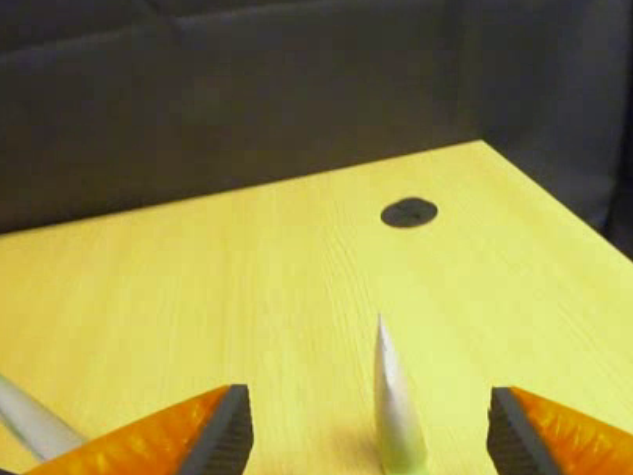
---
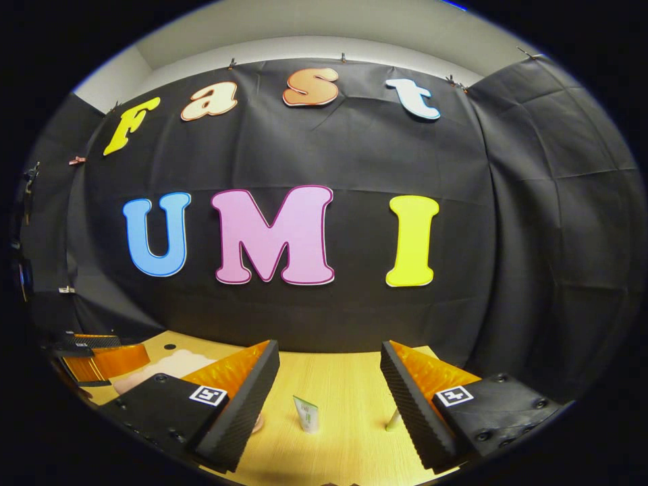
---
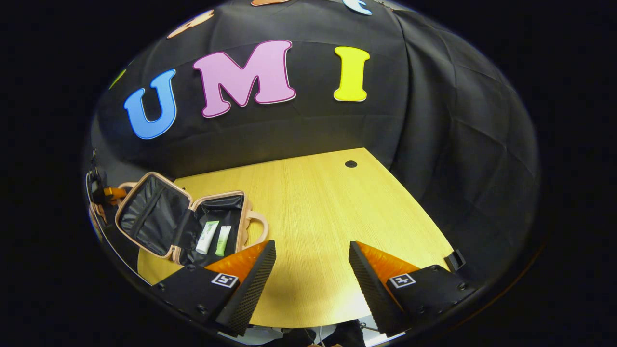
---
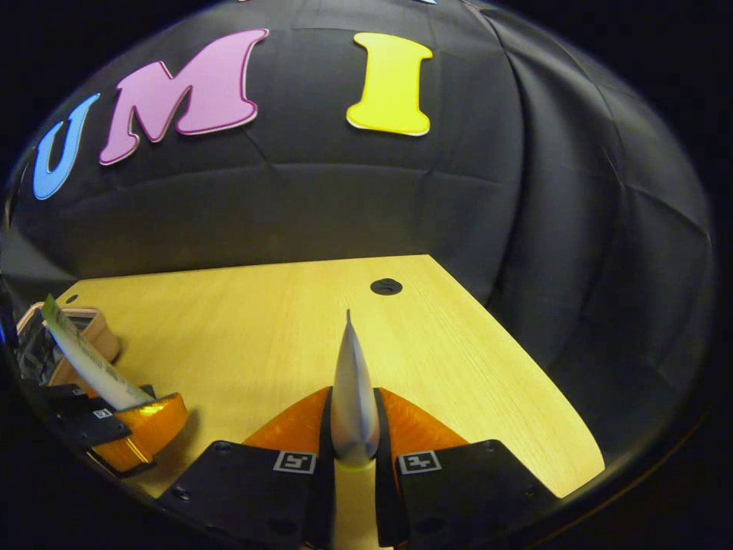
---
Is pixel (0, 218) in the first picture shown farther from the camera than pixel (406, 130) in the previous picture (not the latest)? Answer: no
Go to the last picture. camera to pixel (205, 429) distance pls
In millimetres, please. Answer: 146
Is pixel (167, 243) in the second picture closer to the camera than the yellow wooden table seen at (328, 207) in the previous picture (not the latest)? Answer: no
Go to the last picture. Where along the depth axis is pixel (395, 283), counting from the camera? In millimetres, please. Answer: 428
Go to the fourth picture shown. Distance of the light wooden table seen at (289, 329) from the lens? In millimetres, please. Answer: 304
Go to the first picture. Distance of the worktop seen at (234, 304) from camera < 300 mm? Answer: no
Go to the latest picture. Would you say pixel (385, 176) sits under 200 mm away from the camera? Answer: no
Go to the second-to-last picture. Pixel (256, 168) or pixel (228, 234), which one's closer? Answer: pixel (228, 234)
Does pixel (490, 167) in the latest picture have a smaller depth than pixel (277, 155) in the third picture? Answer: yes
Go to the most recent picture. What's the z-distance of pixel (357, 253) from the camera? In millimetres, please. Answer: 518
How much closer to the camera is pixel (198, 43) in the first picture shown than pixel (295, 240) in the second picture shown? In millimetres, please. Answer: 139
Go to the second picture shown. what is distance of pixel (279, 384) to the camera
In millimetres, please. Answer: 490
